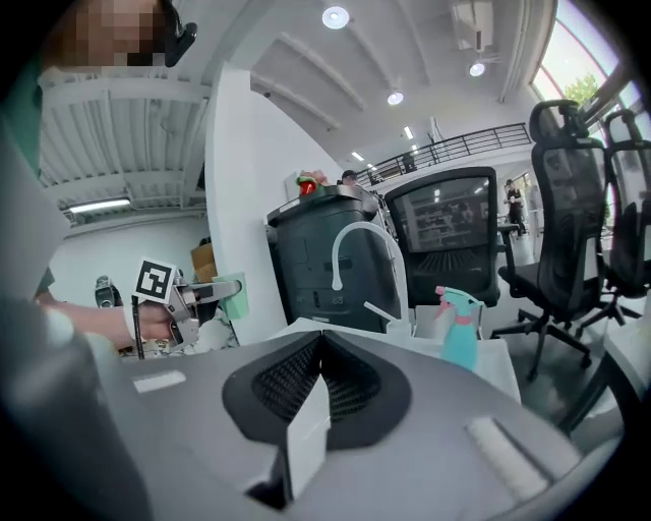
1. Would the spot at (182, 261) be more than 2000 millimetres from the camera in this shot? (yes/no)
yes
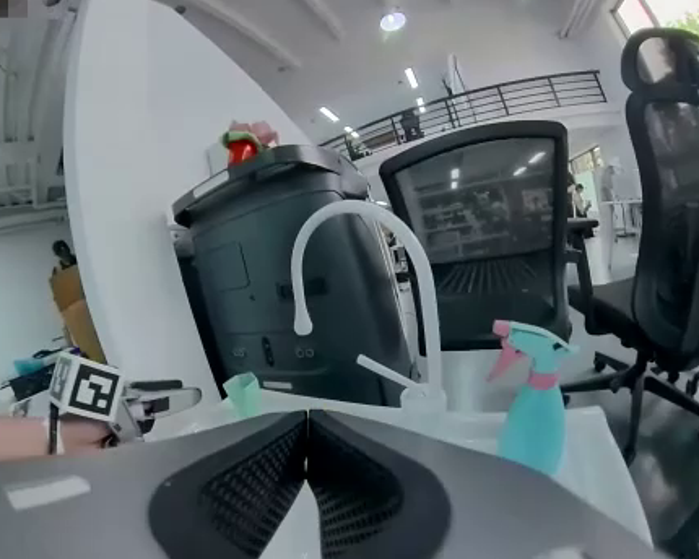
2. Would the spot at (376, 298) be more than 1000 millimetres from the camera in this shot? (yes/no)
no
